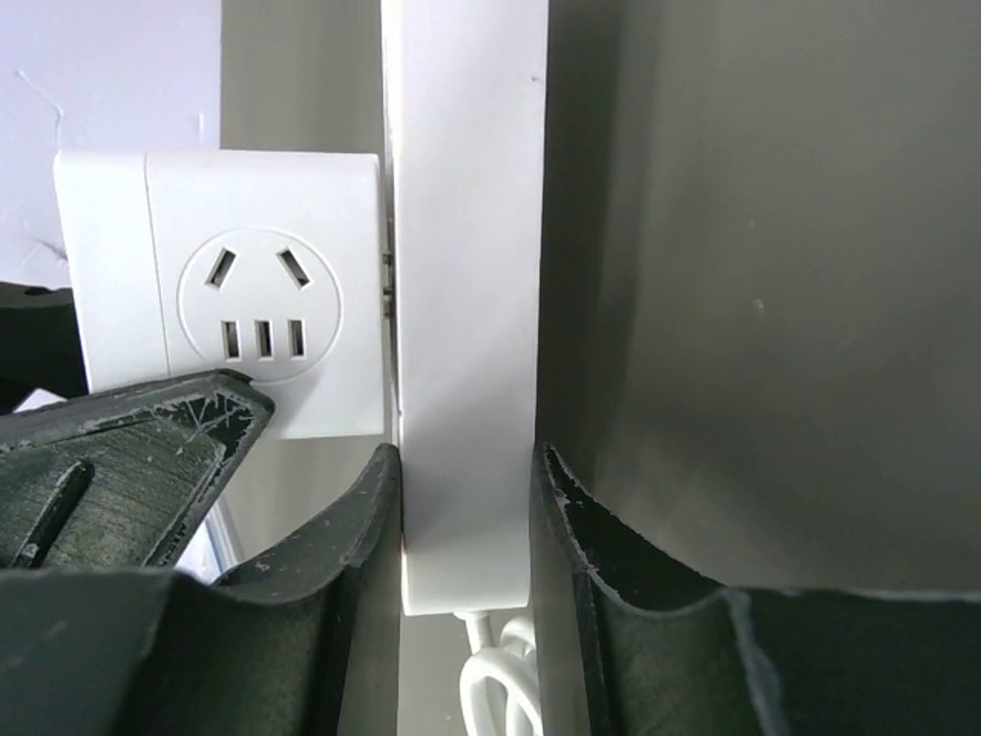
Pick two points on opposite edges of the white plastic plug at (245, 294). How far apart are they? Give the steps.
Physical span ~ 5.7 cm
Edge pixels: (75, 294), (380, 294)
Span in the image = 380 - 75 = 305 px
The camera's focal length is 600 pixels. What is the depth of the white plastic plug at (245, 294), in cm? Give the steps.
Depth = focal length * physical span / span in the image = 600 * 5.7 / 305 = 11.2 cm
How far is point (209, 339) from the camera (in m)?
0.12
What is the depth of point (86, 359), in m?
0.12
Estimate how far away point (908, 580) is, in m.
0.10
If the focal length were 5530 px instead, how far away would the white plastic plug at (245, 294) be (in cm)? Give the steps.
Depth = focal length * physical span / span in the image = 5530 * 5.7 / 305 = 103.3 cm
